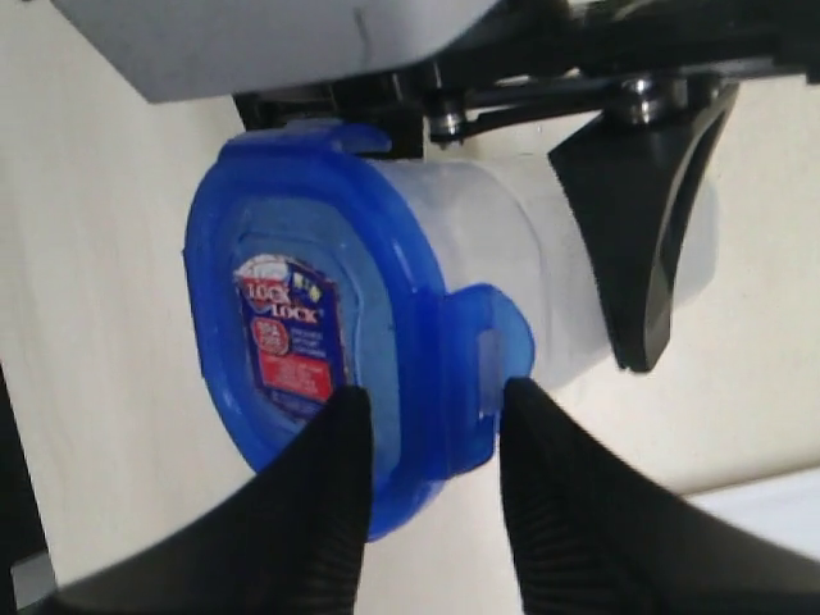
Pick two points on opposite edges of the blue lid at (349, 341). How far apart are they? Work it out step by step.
Real span ≈ 7.6 cm
Edge pixels: (215, 165), (451, 475)
Apparent span = √((451 - 215)² + (475 - 165)²) = 390 px
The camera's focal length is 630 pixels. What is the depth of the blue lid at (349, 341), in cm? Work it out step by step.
Distance = focal length · real span / apparent span = 630 · 7.6 / 390 = 12.3 cm
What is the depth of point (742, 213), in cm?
26.3
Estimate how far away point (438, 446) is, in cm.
11.4
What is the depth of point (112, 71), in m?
0.266
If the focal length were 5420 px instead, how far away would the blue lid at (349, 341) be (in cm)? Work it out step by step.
Distance = focal length · real span / apparent span = 5420 · 7.6 / 390 = 105.6 cm
